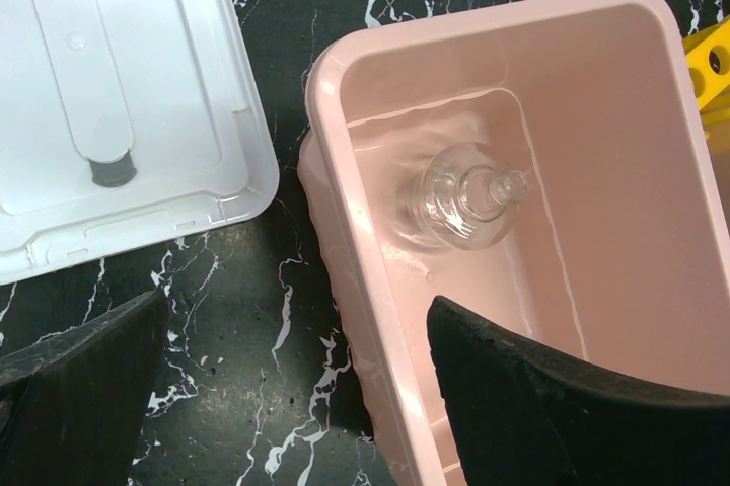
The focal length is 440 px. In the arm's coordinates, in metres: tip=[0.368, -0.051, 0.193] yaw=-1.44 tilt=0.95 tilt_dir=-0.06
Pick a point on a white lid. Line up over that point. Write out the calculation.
White lid: at (54, 95)
Going straight down, the gripper lands at: (237, 284)
Gap right in the image ≈ -0.125 m
Gap up in the image ≈ 0.126 m
Image right, in the arm's axes = (cos(yaw), sin(yaw)) = (cos(-1.44), sin(-1.44)) = (0.130, -0.991)
Image up, in the arm's axes = (-sin(yaw), cos(yaw)) = (0.991, 0.130)
Move = gap right × image right + gap up × image up = -0.125 × (0.130, -0.991) + 0.126 × (0.991, 0.130) = (0.109, 0.140) m
Goal = tip + move = (0.368, -0.051) + (0.109, 0.140) = (0.477, 0.089) m
Length of the move = √(0.109² + 0.140²) = 0.177 m
Lined up to begin with (within 0.02 m)? 0.177 ≥ 0.02, so no
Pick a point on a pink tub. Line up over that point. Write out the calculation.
Pink tub: at (543, 78)
Going straight down, the gripper lands at: (237, 284)
Gap right in the image ≈ 0.194 m
Gap up in the image ≈ 0.140 m
Image right, in the arm's axes = (cos(yaw), sin(yaw)) = (cos(-1.44), sin(-1.44)) = (0.130, -0.991)
Image up, in the arm's axes = (-sin(yaw), cos(yaw)) = (0.991, 0.130)
Move = gap right × image right + gap up × image up = 0.194 × (0.130, -0.991) + 0.140 × (0.991, 0.130) = (0.164, -0.174) m
Goal = tip + move = (0.368, -0.051) + (0.164, -0.174) = (0.532, -0.225) m
Length of the move = √(0.164² + (-0.174)²) = 0.239 m
Lined up to begin with (within 0.02 m)? 0.239 ≥ 0.02, so no
